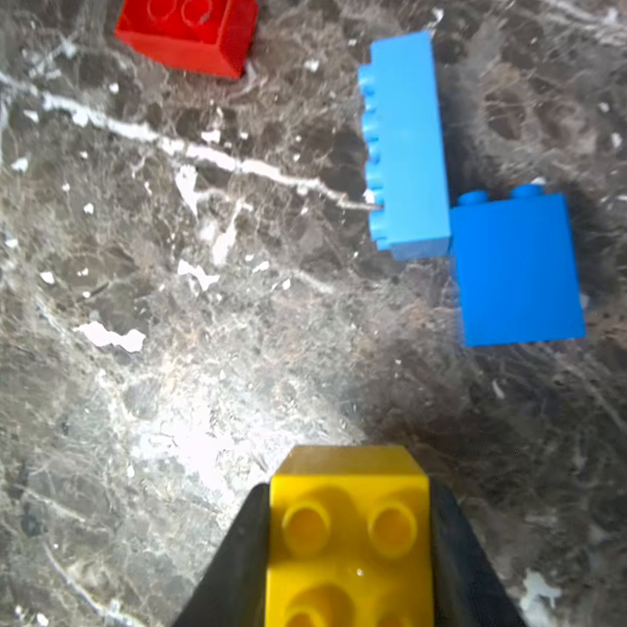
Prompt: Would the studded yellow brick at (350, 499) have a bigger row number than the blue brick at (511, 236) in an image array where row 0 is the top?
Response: yes

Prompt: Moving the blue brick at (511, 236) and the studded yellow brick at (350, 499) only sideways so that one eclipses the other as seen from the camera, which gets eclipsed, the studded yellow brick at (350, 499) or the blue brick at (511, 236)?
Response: the blue brick

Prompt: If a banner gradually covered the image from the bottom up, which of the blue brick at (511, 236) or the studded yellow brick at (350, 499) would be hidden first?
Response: the studded yellow brick

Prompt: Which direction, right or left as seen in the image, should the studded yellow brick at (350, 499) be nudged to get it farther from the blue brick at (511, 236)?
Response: left

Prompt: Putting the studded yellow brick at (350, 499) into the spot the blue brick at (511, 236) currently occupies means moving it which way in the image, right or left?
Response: right

